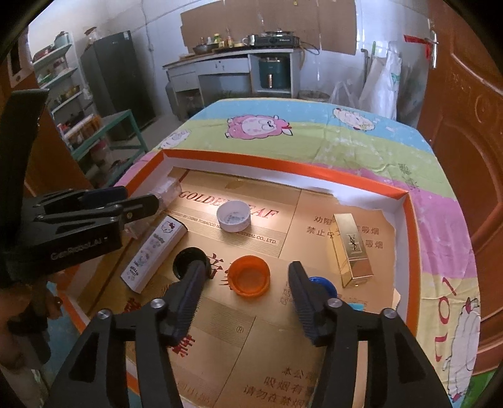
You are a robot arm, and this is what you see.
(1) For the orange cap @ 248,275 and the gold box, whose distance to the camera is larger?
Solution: orange cap
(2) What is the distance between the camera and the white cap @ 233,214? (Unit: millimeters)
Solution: 172
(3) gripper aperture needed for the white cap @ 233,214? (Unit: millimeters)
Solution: 30
